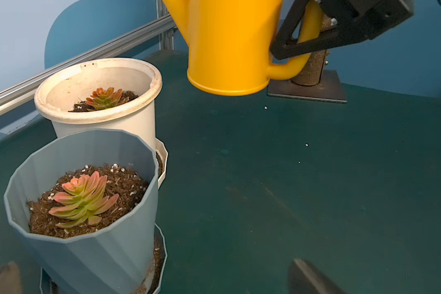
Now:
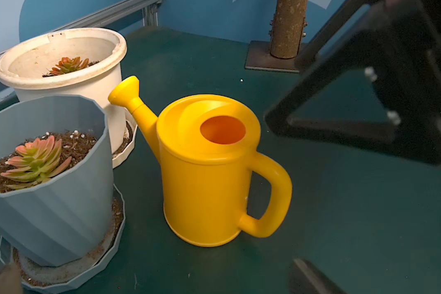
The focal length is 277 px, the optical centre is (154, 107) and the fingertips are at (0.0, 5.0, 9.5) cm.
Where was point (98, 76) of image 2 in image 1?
[138, 110]
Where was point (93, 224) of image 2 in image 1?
[140, 264]
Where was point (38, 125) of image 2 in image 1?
[78, 159]
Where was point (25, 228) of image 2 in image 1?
[79, 272]
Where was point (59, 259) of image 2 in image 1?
out of view
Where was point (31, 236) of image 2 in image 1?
[83, 279]
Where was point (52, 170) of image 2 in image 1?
[98, 208]
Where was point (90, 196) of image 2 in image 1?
[141, 237]
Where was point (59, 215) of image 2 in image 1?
[114, 258]
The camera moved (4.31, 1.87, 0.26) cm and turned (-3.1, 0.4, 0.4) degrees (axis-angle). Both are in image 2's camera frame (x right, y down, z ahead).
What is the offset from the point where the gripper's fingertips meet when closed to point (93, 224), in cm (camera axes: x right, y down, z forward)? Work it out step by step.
Same point in image 1: (140, 264)
Lens distortion: small
Corrected for the turn = (140, 264) rotated by (3.1, -0.4, -0.4) degrees = (139, 245)
Shift in x = 139 - 93 = 46 px
Pixels from centre = 139 - 154 = -15 px
Depth = (focal length * move right - pixels from centre * move ahead) / shift = (277 * 4.31 - (-15) * 0.26) / 46 = (1193.87 - (-3.9)) / 46 = 1197.77 / 46 = 26.0 cm
Right of the camera ~ -5.7 cm
Down from the camera ~ 10.2 cm
From the fingertips = (right, down, depth) - fingertips = (-5.7, 10.2, 26.0) - (0.0, 5.0, 9.5) = (-5.7, 5.2, 16.5) cm
Would closing now pinch that exact spot? no
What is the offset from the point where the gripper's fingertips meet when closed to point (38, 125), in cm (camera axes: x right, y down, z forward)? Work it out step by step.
Same point in image 1: (78, 159)
Lens distortion: small
Corrected for the turn = (78, 159) rotated by (3.1, -0.4, -0.4) degrees = (77, 144)
Shift in x = 77 - 38 = 39 px
Pixels from centre = 77 - 154 = -77 px
Depth = (focal length * move right - pixels from centre * move ahead) / shift = (277 * 4.31 - (-77) * 0.26) / 39 = (1193.87 - (-20.02)) / 39 = 1213.89 / 39 = 31.1 cm
Right of the camera ~ -13.1 cm
Down from the camera ~ 1.9 cm
From the fingertips = (right, down, depth) - fingertips = (-13.1, 1.9, 31.1) - (0.0, 5.0, 9.5) = (-13.1, -3.1, 21.6) cm
Would closing now pinch that exact spot? no
